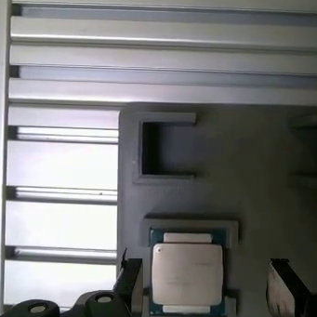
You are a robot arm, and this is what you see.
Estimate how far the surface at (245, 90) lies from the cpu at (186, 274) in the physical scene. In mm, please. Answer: 119
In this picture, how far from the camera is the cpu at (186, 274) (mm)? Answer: 217
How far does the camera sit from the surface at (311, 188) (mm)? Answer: 226
